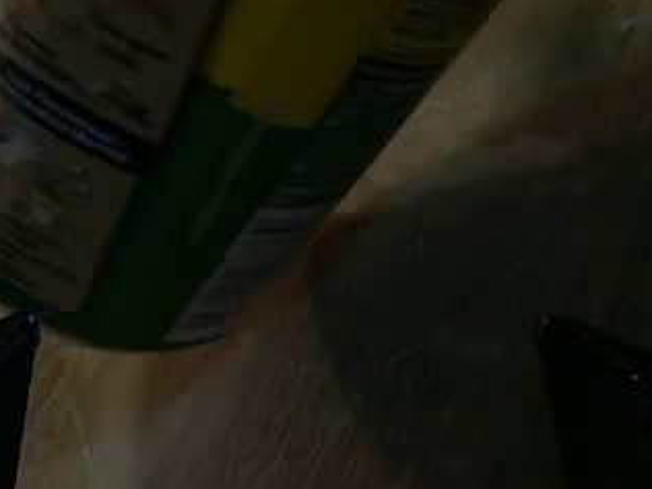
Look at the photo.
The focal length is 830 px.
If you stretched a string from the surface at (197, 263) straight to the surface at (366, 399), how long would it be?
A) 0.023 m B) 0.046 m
B
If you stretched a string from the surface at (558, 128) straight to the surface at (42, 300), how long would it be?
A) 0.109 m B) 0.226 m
A
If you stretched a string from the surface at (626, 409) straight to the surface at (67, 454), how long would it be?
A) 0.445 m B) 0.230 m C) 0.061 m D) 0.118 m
D
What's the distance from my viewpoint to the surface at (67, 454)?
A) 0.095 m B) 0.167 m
B
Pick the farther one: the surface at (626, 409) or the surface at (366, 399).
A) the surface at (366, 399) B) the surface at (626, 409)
A
